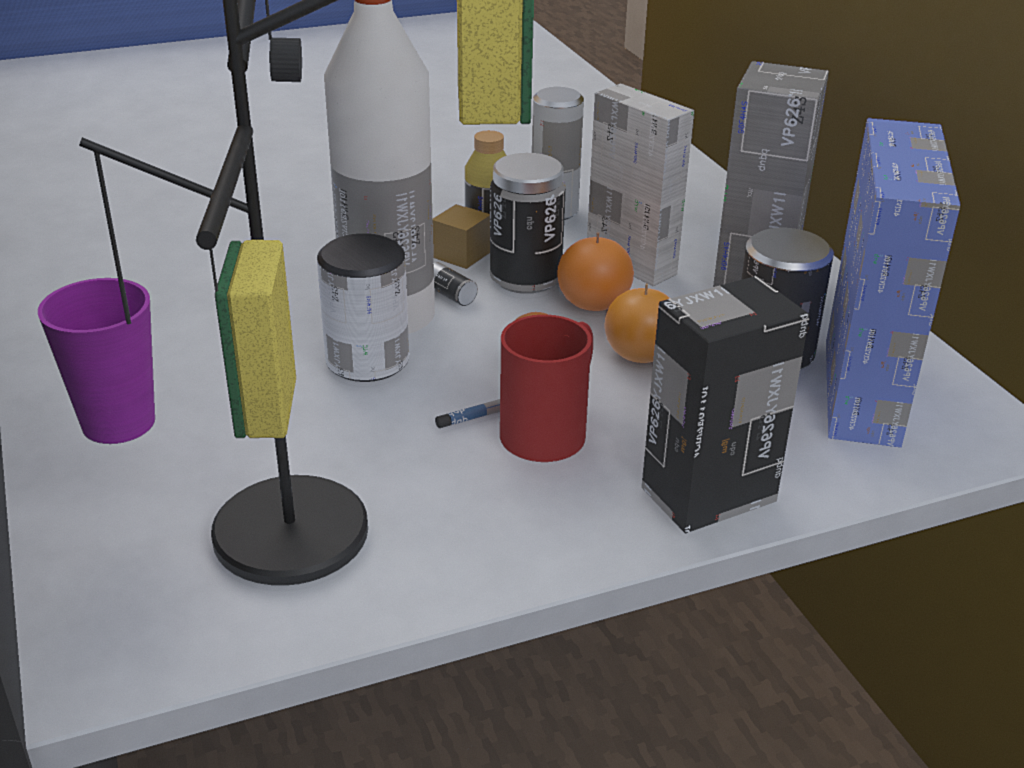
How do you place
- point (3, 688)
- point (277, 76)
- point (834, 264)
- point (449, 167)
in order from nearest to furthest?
point (3, 688)
point (277, 76)
point (834, 264)
point (449, 167)

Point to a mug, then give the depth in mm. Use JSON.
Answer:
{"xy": [544, 387], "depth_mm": 929}

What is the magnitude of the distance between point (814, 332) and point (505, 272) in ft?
0.982

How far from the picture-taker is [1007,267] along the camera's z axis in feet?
4.535

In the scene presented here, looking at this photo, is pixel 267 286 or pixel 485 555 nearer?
pixel 267 286

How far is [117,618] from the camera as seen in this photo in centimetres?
82.1

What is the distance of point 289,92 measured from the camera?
1625 mm

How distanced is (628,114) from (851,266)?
0.906ft

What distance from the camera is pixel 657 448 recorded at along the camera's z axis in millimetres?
905

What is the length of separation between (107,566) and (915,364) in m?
0.621

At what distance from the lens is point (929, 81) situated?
1443 millimetres

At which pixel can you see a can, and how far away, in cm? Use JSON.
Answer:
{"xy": [560, 136], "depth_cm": 126.3}

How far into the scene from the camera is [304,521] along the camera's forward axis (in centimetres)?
88.5

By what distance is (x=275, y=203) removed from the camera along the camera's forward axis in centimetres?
134.8

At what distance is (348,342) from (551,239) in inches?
9.42

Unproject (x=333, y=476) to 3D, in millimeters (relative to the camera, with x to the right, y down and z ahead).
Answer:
(-139, 72, 951)

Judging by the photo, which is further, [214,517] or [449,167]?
[449,167]

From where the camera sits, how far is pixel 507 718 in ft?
5.859

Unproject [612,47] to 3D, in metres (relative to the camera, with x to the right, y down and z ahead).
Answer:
(0.349, -1.168, 4.240)
